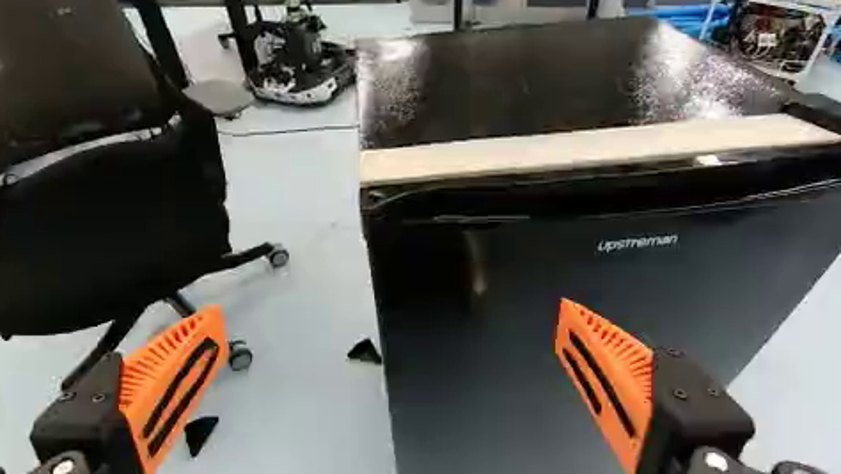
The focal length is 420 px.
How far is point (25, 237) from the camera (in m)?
0.786
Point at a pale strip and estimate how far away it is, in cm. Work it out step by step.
Location: (597, 151)
Opposite edges: (361, 169), (820, 127)
Apparent size = sqrt((820 - 361)^2 + (169 - 127)^2) = 461 px
Physical size: about 41.7 cm
Distance = focal length * physical size / apparent size = 420 * 41.7 / 461 = 38.0 cm
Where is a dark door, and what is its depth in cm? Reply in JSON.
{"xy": [518, 327], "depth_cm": 43.4}
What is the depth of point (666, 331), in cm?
46.3
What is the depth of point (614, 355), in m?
0.141
